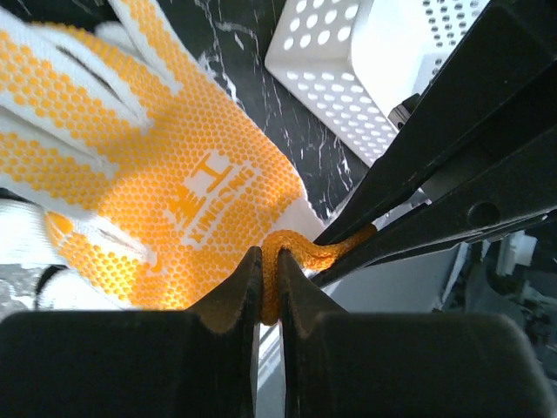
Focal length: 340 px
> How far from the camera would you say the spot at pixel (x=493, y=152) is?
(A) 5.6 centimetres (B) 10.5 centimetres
(B) 10.5 centimetres
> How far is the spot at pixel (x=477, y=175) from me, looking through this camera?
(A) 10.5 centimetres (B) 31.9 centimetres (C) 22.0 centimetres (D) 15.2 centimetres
(A) 10.5 centimetres
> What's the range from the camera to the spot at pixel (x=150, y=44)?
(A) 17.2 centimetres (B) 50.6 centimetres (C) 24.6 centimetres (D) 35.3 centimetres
(A) 17.2 centimetres
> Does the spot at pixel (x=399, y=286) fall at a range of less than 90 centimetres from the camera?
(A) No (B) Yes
(B) Yes
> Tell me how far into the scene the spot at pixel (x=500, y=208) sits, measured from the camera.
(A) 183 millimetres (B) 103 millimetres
(B) 103 millimetres
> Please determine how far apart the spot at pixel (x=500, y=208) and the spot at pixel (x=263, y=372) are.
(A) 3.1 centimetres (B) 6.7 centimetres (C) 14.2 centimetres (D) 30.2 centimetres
(D) 30.2 centimetres
